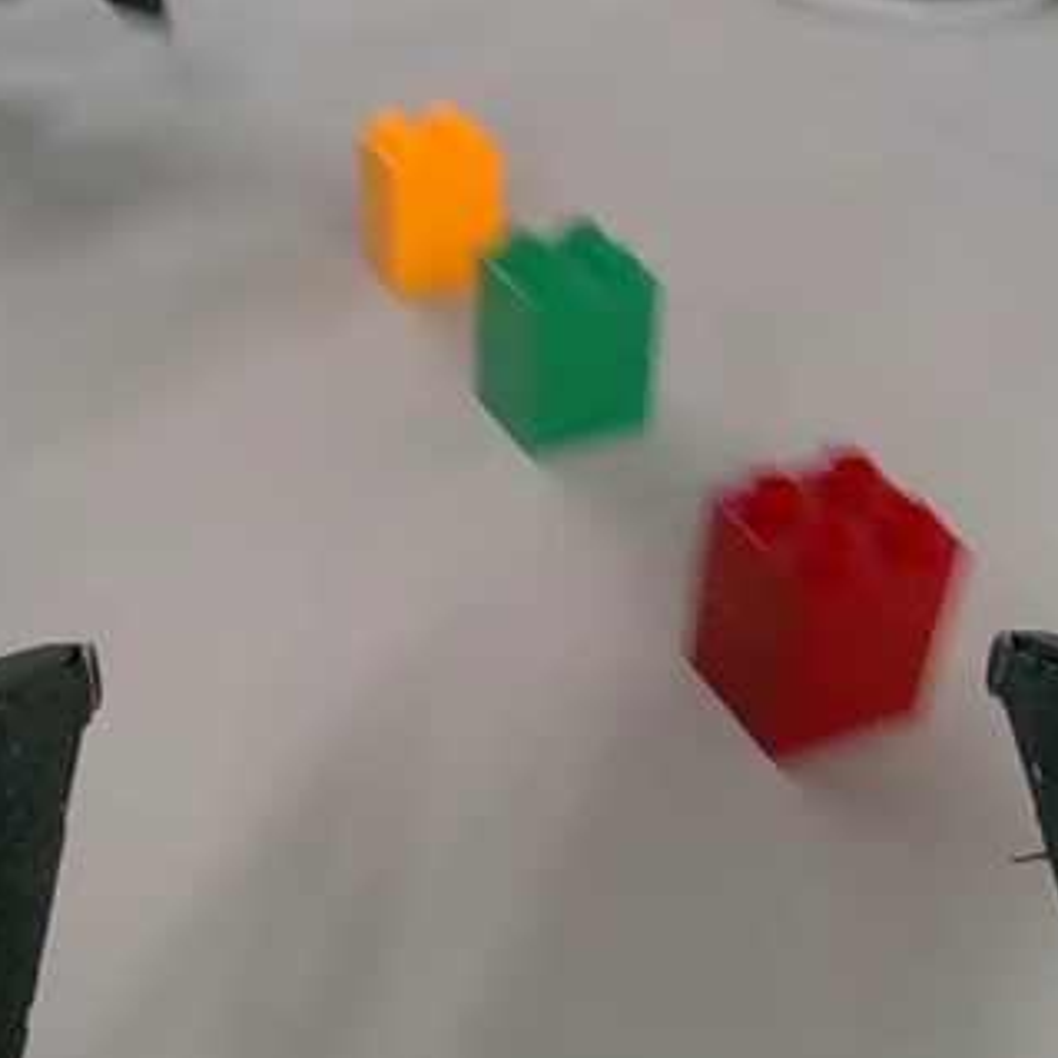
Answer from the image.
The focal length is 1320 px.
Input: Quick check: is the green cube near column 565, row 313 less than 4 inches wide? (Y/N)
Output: Y
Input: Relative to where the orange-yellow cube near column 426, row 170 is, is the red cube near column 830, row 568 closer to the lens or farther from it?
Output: Closer
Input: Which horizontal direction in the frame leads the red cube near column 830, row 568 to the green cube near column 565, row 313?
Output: Left
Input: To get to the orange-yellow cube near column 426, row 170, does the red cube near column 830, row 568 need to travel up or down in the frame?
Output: Up
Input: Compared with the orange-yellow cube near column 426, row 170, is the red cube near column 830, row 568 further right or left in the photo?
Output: Right
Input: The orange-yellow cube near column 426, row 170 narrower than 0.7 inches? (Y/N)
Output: N
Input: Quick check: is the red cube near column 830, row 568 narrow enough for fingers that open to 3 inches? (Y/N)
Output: Y
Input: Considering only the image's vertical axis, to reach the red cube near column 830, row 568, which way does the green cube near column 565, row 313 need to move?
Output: Down
